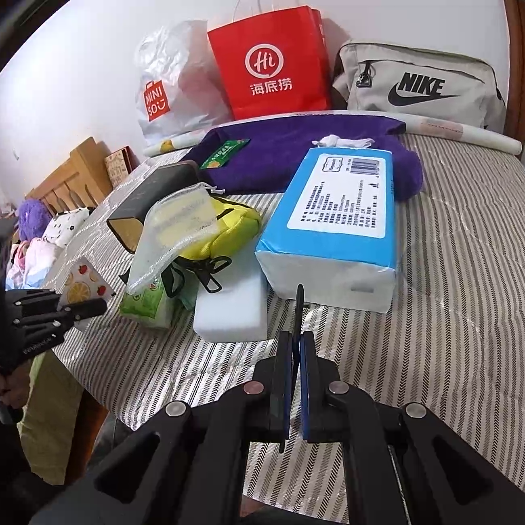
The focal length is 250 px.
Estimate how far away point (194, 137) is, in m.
0.472
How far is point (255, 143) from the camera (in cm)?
41.1
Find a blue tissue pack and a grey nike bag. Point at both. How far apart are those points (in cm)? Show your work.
Blue tissue pack: pixel (327, 239), depth ≈ 15.0 cm
Grey nike bag: pixel (374, 77), depth ≈ 34.6 cm
Difference across the image ≈ 38.0 cm
Depth difference = 34.6 - 15.0 = 19.6 cm
Distance = sqrt(difference across the image^2 + depth difference^2) = sqrt(38.0^2 + 19.6^2) = 42.8 cm
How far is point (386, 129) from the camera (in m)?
0.312
